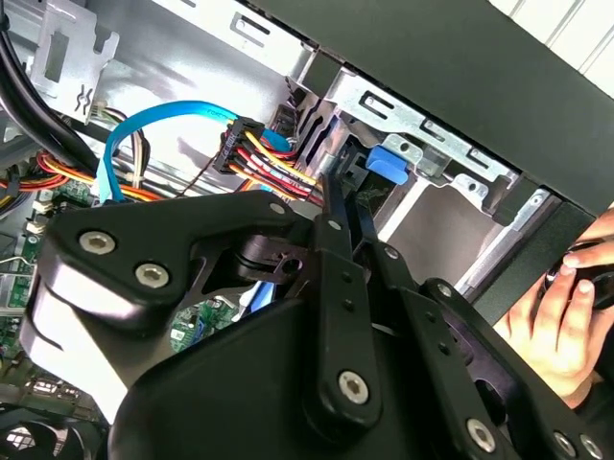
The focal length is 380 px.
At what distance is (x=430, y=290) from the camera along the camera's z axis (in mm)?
115

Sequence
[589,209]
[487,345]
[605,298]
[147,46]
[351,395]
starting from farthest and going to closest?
[605,298]
[147,46]
[589,209]
[487,345]
[351,395]

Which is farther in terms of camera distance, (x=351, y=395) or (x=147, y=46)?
(x=147, y=46)

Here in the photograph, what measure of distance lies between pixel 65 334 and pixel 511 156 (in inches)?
5.72

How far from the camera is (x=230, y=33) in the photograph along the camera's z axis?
4.50 inches

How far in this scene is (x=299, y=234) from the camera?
4.74 inches

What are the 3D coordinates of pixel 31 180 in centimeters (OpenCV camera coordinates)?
(-18.8, -3.2, 25.7)

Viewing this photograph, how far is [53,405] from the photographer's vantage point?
1.148ft

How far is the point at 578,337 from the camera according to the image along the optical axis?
0.350 m

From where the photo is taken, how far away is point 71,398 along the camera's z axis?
36.9 centimetres

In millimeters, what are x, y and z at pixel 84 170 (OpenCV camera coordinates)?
(-118, -31, 200)

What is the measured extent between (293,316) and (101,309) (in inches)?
1.50

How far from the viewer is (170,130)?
0.959ft

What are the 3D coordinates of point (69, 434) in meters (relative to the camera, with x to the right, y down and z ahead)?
(-0.210, 0.184, 0.333)

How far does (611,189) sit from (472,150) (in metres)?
0.060

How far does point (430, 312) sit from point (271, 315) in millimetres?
41

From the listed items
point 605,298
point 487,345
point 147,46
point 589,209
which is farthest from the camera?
point 605,298

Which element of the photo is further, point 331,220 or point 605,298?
point 605,298

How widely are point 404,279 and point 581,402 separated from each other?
431 mm

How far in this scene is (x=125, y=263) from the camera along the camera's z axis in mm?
70

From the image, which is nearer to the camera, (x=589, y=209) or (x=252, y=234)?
(x=252, y=234)

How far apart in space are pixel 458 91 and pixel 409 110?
0.054ft

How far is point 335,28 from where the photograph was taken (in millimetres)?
113
